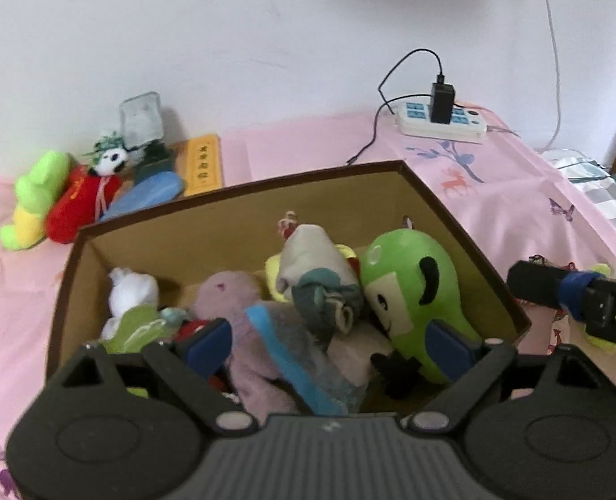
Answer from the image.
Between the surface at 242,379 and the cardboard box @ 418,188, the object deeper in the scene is the cardboard box @ 418,188.
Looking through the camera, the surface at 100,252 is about 27 centimetres away.
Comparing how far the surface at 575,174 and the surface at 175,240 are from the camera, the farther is the surface at 575,174.
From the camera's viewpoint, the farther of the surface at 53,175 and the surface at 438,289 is the surface at 53,175.
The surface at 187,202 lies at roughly 28 centimetres from the camera.
